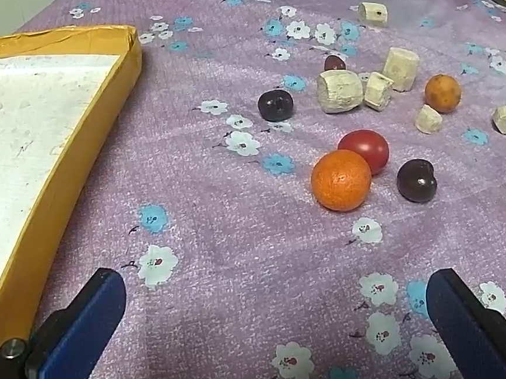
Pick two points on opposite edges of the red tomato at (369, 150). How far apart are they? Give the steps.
Actual span ≈ 3.1 cm
Opposite edges: (347, 134), (387, 163)
Apparent span = √((387 − 347)² + (163 − 134)²) = 49 px
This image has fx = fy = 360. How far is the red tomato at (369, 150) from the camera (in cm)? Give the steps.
Depth = focal length × actual span ÷ apparent span = 360 × 3.1 ÷ 49 = 22.8 cm
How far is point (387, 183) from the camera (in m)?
0.22
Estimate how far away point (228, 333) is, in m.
0.15
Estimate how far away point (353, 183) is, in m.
0.19
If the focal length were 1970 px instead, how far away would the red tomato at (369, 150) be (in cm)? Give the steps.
Depth = focal length × actual span ÷ apparent span = 1970 × 3.1 ÷ 49 = 124.6 cm
